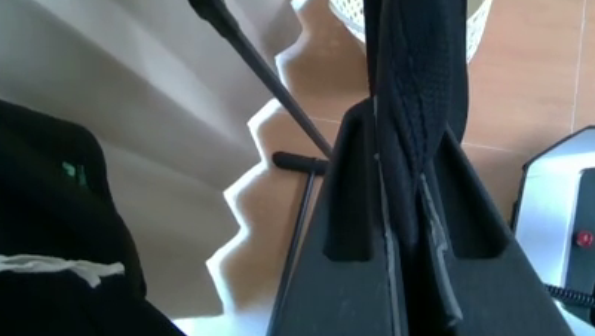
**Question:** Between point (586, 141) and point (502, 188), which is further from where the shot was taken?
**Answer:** point (502, 188)

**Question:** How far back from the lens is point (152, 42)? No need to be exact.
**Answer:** about 33 inches

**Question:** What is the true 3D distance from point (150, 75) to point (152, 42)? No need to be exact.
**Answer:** about 2 inches

